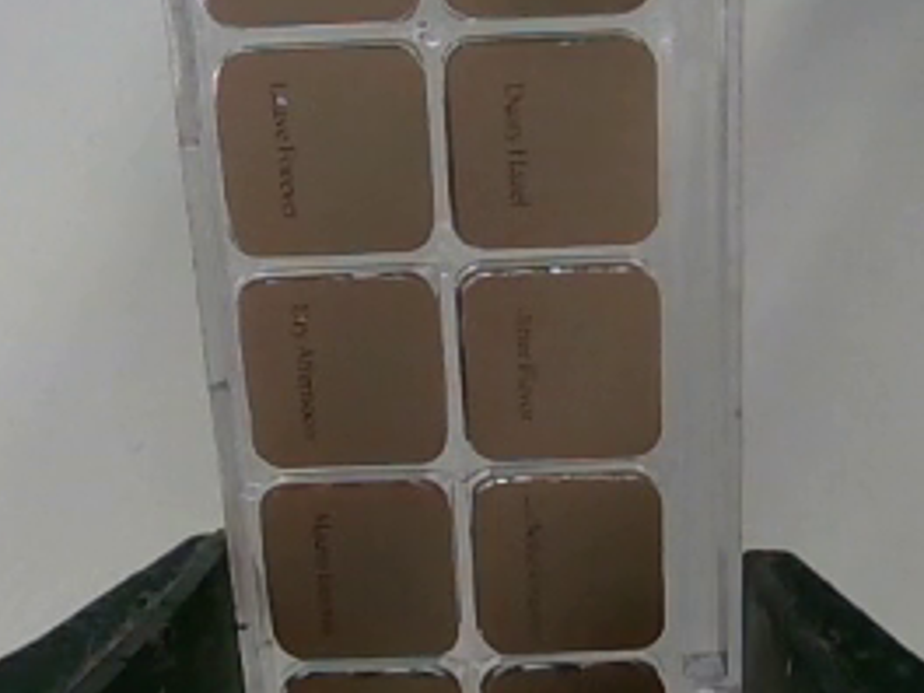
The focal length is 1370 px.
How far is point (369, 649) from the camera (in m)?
0.137
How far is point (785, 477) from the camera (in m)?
0.324
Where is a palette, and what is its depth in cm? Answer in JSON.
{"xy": [463, 85], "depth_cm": 11.9}
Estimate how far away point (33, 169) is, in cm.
33.8
